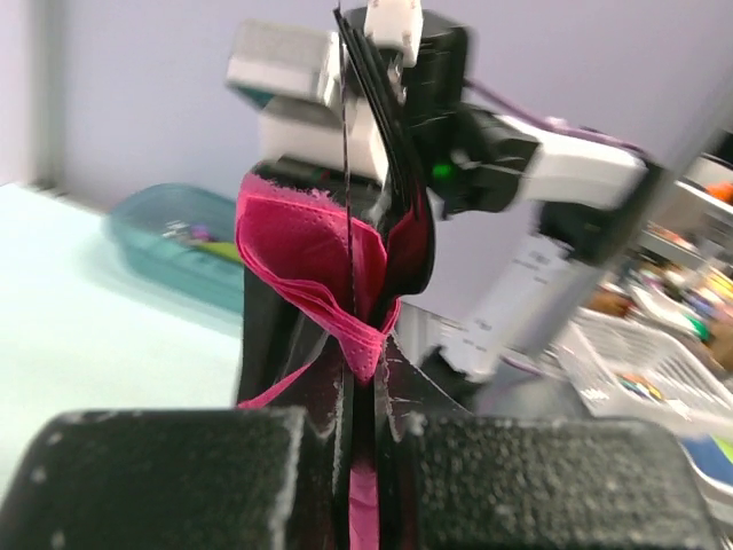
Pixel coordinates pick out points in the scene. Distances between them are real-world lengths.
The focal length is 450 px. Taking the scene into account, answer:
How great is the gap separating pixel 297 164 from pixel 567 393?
84.7 cm

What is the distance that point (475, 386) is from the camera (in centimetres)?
57.0

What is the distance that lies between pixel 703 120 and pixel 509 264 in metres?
0.382

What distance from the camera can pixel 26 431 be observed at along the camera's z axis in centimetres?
46.3

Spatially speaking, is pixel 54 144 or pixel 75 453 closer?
pixel 75 453

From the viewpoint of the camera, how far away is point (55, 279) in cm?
64.2

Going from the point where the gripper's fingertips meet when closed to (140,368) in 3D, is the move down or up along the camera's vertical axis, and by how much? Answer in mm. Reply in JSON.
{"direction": "down", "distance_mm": 99}

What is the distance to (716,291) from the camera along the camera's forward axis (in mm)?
3485

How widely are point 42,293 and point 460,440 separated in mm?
740

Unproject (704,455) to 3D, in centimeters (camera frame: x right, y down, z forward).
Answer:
(67.3, 35.6, 89.2)

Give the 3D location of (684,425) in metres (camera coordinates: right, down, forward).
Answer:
(0.596, 0.280, 0.842)

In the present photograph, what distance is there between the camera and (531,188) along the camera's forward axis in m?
0.352

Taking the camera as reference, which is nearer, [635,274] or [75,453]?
[75,453]

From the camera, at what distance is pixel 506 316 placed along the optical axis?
53.5 centimetres

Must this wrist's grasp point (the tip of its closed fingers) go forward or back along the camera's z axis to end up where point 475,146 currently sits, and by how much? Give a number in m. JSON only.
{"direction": "forward", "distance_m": 0.138}

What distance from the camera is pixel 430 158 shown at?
0.294 m

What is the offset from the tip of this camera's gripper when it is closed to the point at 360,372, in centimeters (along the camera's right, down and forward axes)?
(0.0, 0.3, -5.0)

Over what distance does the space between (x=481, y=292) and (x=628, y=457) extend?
894 mm

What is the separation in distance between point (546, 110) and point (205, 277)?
60.8 cm

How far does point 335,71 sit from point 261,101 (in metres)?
0.038

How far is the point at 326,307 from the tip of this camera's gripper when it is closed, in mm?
39

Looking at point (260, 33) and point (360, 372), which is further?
point (260, 33)

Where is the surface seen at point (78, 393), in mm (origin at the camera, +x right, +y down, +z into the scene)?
(-340, 134, 516)

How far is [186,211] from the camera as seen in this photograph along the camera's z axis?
2.744 feet

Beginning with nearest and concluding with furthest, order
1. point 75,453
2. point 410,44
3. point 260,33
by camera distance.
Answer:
1. point 75,453
2. point 260,33
3. point 410,44

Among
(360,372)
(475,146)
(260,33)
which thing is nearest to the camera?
(360,372)

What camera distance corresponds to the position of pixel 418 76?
0.761 ft
